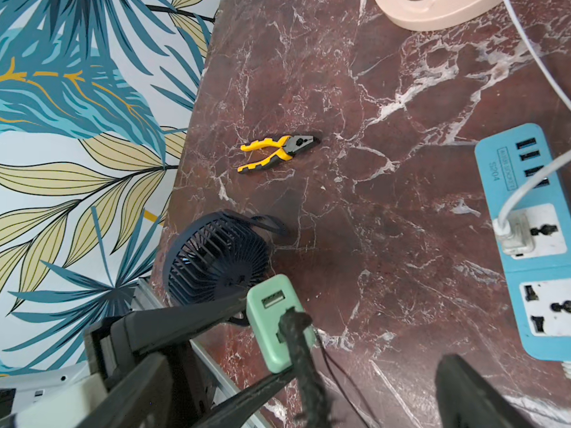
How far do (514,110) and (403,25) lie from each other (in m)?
0.160

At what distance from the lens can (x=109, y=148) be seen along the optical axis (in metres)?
0.730

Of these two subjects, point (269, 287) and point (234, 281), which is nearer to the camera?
point (269, 287)

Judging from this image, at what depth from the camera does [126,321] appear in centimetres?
19.4

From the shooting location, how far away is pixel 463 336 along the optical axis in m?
0.283

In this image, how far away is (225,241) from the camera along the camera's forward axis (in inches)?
15.89

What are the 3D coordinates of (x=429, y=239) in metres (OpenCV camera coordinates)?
(0.144, 0.023, 0.315)

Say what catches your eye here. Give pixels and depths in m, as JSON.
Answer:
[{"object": "small navy desk fan", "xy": [217, 256], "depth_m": 0.405}, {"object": "light-blue power strip", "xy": [543, 247], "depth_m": 0.223}]

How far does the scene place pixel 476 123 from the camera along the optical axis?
293mm

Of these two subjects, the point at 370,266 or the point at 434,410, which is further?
the point at 370,266

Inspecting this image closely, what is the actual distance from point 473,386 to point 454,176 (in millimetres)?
264

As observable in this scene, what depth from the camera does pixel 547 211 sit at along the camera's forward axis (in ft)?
0.732

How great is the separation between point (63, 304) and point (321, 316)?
634 millimetres

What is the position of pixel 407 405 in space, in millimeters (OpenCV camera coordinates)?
(116, 169, 312)

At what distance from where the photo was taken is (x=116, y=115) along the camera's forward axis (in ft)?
2.368

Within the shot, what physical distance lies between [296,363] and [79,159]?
2.368 ft

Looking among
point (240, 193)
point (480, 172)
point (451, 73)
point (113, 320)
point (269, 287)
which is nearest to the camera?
point (269, 287)

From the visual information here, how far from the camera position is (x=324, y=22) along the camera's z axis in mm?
469
